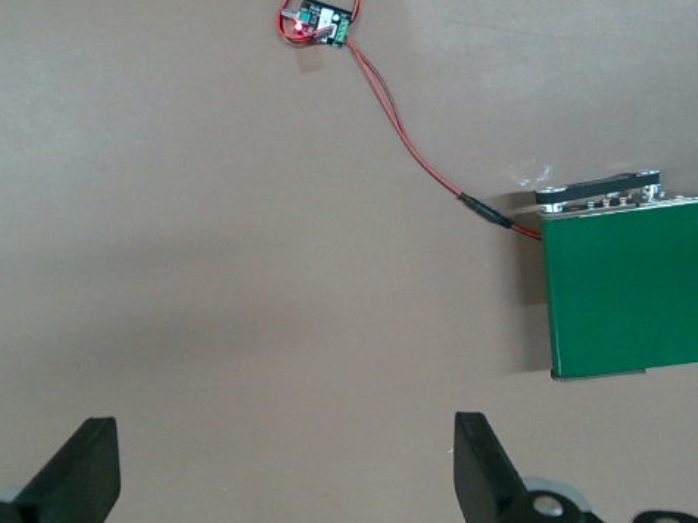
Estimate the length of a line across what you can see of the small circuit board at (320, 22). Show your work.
True span: about 4.9 cm
Edge pixels: (298, 15), (347, 31)
Apparent span = sqrt((347 - 298)^2 + (31 - 15)^2) = 52 px
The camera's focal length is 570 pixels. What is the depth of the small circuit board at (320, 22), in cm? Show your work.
Distance = focal length * true span / apparent span = 570 * 4.9 / 52 = 53.7 cm
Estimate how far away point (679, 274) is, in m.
0.503
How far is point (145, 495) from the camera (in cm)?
62.9
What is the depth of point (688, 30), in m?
0.537
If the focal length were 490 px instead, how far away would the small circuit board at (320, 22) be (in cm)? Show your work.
Distance = focal length * true span / apparent span = 490 * 4.9 / 52 = 46.2 cm
